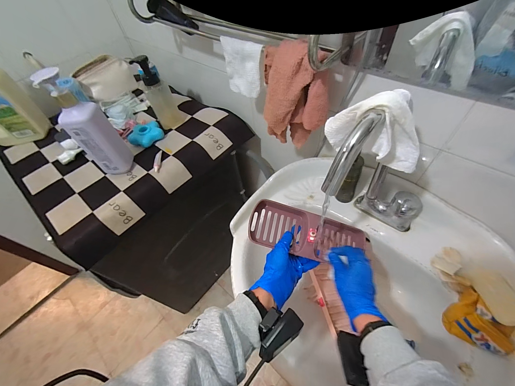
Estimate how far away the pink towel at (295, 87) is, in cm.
46.5
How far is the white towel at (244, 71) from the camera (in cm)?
49.7
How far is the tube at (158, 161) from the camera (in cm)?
63.6
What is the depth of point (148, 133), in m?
0.679
